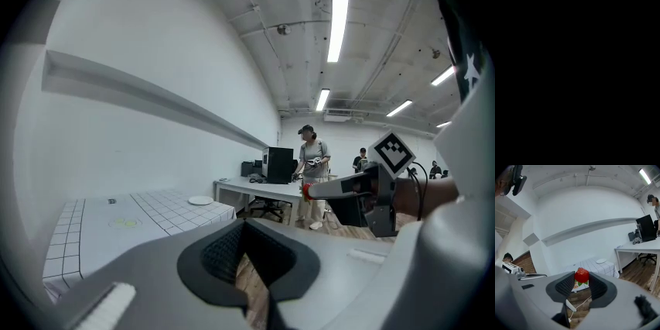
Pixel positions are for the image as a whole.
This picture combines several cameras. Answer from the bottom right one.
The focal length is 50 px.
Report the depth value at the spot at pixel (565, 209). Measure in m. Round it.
0.92
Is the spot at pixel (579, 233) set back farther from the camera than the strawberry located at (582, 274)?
Yes.
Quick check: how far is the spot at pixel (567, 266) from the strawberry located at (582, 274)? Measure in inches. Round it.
38
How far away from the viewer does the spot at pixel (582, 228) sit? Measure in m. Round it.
1.06
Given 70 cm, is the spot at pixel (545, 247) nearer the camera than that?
No.
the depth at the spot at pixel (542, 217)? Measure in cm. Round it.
94
